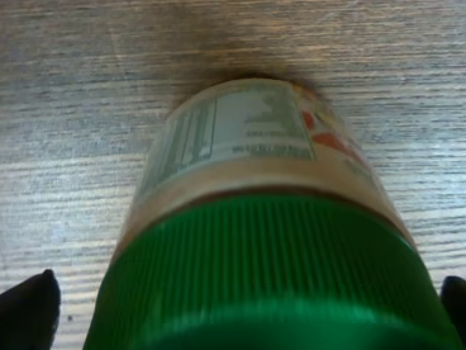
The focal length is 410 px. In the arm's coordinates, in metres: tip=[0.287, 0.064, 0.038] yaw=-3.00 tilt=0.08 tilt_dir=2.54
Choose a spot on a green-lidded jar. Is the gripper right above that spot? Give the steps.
Green-lidded jar: at (267, 279)
Going straight down, the gripper lands at: (240, 178)
Error right in the picture ≈ 0.001 m
Error up in the picture ≈ 0.031 m, after correcting for the viewing angle (in raw pixels, the point is below the landing spot)
Picture right, in the arm's axes = (cos(yaw), sin(yaw)) = (cos(-3.00), sin(-3.00)) = (-0.990, -0.141)
Picture up, in the arm's axes = (-sin(yaw), cos(yaw)) = (0.141, -0.990)
Move = error right × picture right + error up × picture up = 0.001 × (-0.990, -0.141) + 0.031 × (0.141, -0.990) = (0.003, -0.031) m
Target = tip + move = (0.287, 0.064) + (0.003, -0.031) = (0.290, 0.033) m
Length of the move = √(0.003² + (-0.031)²) = 0.031 m
Lined up (within 0.02 m)? 0.031 ≥ 0.02, so no
